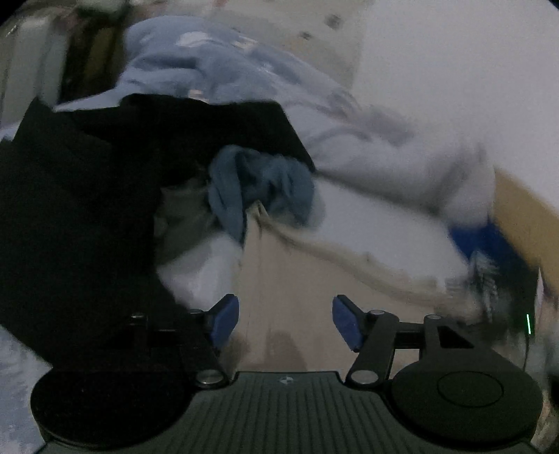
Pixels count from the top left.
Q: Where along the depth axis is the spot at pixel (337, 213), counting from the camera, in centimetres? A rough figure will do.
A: Roughly 49 centimetres
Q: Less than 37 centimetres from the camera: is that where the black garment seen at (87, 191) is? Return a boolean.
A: True
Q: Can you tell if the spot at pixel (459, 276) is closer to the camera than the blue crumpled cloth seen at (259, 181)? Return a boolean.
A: False
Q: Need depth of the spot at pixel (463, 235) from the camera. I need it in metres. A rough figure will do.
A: Roughly 0.81 metres
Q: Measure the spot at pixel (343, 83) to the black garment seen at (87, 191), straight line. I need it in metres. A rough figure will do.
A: Roughly 1.18 metres
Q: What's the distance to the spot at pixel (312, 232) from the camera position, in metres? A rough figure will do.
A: Roughly 0.39 metres
